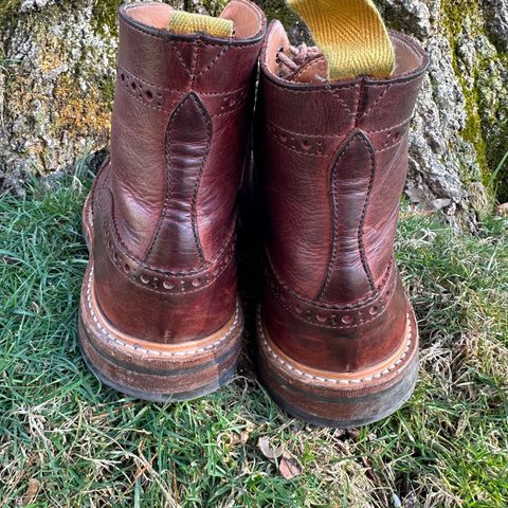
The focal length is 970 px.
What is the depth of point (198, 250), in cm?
46.8
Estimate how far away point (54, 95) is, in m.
0.612
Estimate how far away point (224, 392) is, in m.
0.512
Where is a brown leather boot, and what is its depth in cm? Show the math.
Pixel: (336, 234)
Edges: (313, 50), (339, 424)
Size in the image = √((339 − 313)² + (424 − 50)²) = 375 px
True size ≈ 18.2 cm
Depth = focal length × true size / size in the image = 970 × 18.2 / 375 = 47.1 cm
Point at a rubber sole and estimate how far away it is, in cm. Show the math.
Pixel: (152, 357)
Edges: (78, 316), (222, 384)
Size in the image = √((222 − 78)² + (384 − 316)²) = 159 px
True size ≈ 7.9 cm
Depth = focal length × true size / size in the image = 970 × 7.9 / 159 = 48.2 cm
